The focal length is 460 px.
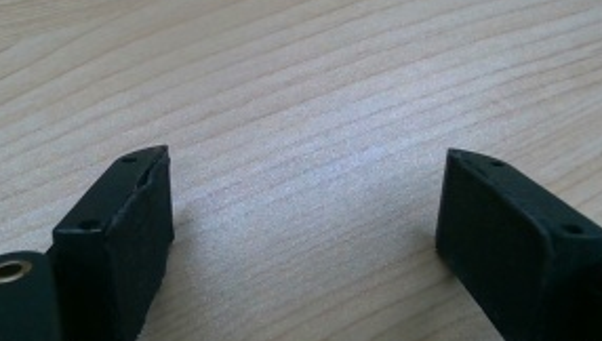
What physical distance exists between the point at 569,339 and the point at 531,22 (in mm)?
109

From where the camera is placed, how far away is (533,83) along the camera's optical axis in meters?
0.135

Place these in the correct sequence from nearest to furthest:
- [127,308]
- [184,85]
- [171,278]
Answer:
[127,308] → [171,278] → [184,85]

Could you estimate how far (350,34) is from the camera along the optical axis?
13.9 cm

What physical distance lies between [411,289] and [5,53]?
0.129 m

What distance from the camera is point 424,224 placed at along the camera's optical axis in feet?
0.367

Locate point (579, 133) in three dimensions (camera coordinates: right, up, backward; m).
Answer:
(0.074, 0.010, -0.128)

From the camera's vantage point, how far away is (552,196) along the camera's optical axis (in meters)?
0.077

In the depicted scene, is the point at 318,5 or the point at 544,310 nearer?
the point at 544,310

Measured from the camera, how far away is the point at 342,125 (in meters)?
0.124

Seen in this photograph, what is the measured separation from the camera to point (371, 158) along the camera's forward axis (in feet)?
0.391

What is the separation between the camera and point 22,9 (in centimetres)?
13.6

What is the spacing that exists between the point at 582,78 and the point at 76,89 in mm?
144

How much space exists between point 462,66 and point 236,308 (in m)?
0.093

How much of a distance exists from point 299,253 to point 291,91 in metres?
0.047

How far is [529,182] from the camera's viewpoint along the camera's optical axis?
8.1cm

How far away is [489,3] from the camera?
150 mm

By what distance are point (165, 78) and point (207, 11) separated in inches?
1.15

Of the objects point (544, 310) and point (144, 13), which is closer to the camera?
point (544, 310)

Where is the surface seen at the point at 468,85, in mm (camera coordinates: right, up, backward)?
(47, 24, -133)

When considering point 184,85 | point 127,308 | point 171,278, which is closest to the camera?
point 127,308

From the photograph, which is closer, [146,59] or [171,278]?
[171,278]

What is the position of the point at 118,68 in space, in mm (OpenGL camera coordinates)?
(-53, 30, -127)
